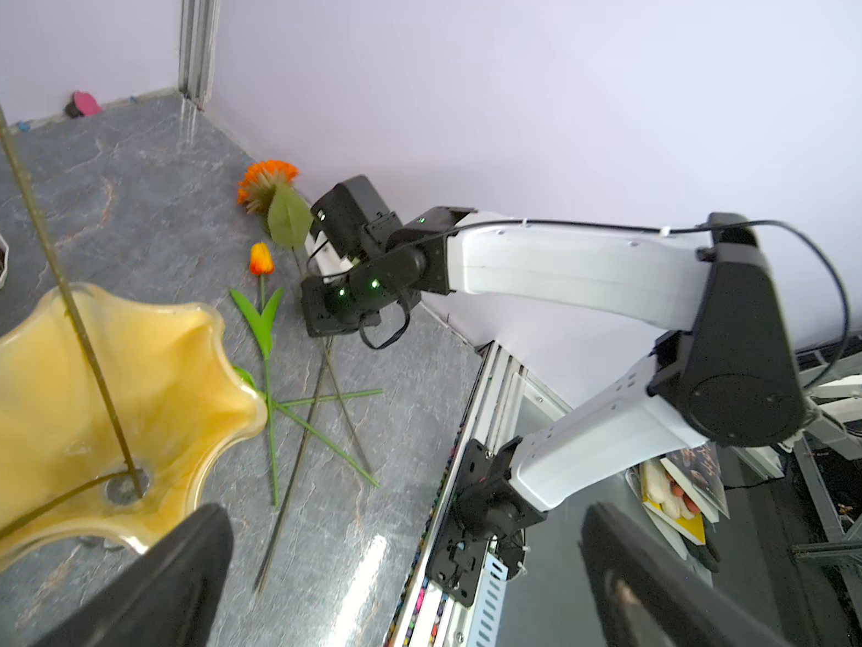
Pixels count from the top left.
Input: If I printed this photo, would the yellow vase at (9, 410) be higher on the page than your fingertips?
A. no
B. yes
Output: B.
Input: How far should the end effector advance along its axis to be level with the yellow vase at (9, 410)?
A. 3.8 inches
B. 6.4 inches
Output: A.
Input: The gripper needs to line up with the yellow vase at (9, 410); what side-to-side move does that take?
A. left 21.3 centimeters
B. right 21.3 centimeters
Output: A.
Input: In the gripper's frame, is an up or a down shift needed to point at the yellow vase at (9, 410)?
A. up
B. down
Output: B.
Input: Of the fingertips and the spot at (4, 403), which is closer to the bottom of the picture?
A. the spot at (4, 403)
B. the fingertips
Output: B.
